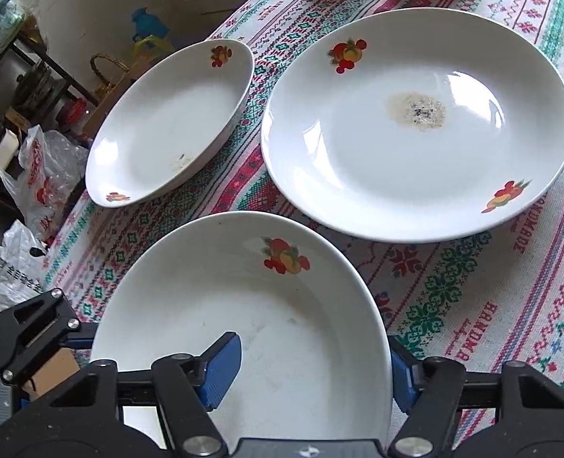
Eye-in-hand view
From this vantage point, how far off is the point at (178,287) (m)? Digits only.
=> 0.190
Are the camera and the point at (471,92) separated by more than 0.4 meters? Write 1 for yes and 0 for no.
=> 0
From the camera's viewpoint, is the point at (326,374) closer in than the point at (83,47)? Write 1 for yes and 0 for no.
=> 1
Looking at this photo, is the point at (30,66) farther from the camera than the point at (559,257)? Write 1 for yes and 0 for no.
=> 1
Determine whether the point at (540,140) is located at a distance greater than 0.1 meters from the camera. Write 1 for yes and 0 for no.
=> 1
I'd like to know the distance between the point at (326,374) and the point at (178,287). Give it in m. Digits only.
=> 0.094
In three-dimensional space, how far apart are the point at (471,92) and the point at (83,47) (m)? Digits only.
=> 1.794
